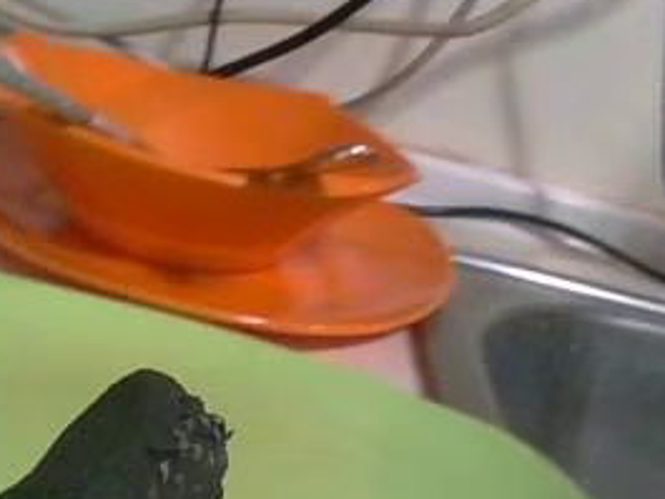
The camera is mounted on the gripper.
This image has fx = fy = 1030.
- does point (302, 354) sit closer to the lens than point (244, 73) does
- Yes
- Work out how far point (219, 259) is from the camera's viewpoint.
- 0.401 m
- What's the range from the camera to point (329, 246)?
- 0.471 m
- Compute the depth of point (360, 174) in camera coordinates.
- 0.386 m
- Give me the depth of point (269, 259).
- 0.416 m
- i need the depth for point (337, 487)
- 0.283 m
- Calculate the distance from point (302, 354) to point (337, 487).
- 0.071 m
